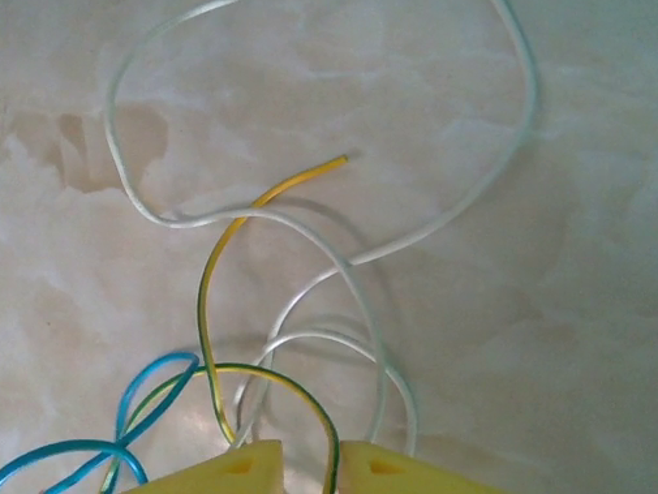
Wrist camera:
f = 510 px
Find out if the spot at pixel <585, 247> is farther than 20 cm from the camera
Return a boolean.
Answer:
False
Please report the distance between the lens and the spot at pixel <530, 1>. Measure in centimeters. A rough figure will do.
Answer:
10 cm.
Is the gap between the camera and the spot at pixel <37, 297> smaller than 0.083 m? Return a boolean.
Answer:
False
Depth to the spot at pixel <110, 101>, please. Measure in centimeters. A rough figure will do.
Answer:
14 cm.
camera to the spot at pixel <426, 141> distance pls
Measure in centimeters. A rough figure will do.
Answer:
11 cm.
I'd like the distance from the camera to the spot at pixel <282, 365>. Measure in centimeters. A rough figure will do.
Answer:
12 cm.
